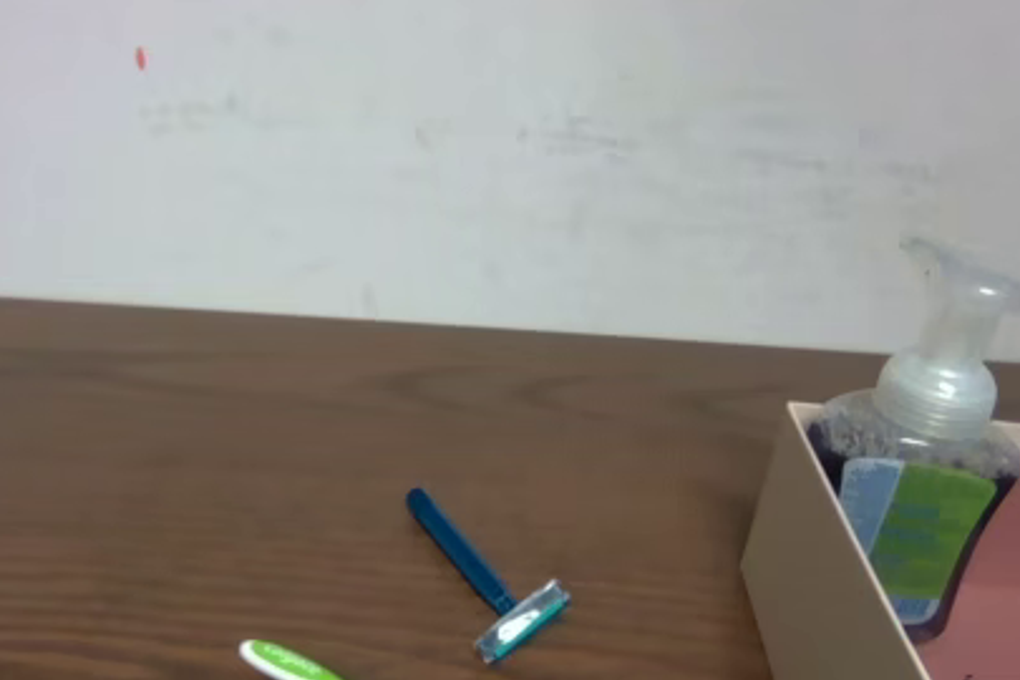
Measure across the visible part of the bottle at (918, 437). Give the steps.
Real span ~ 7.3 cm
Edge pixels: (837, 398), (1014, 484)
Apparent span = sqrt((1014 - 837)**2 + (484 - 398)**2) = 197 px
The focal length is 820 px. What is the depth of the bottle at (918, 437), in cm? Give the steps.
Depth = focal length * real span / apparent span = 820 * 7.3 / 197 = 30.4 cm
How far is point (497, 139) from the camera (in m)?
0.55
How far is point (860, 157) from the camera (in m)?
0.57
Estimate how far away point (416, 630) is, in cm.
34.0
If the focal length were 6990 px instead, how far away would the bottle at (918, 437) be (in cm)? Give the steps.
Depth = focal length * real span / apparent span = 6990 * 7.3 / 197 = 259.0 cm
